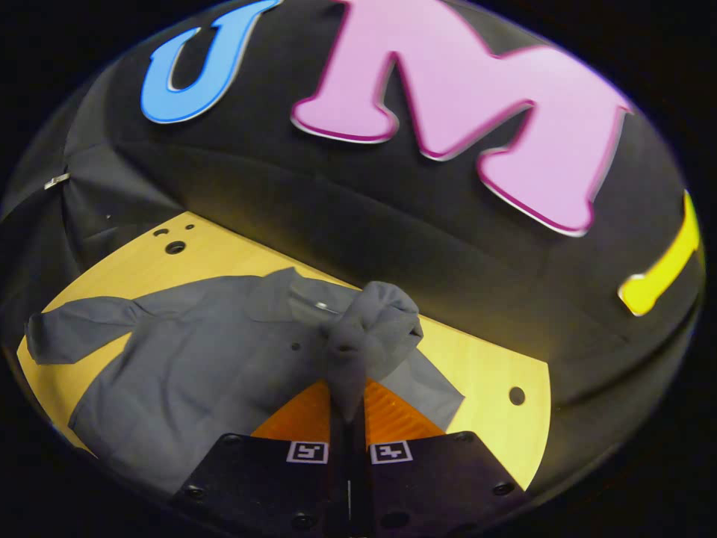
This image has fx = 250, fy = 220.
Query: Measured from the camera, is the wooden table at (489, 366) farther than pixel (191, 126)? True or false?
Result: True.
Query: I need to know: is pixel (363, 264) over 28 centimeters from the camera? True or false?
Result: True.
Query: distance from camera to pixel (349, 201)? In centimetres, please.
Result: 30.0 centimeters.
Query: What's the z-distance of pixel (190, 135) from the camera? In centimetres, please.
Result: 27.1 centimeters.
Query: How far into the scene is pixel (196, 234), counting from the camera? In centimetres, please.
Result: 47.9 centimeters.
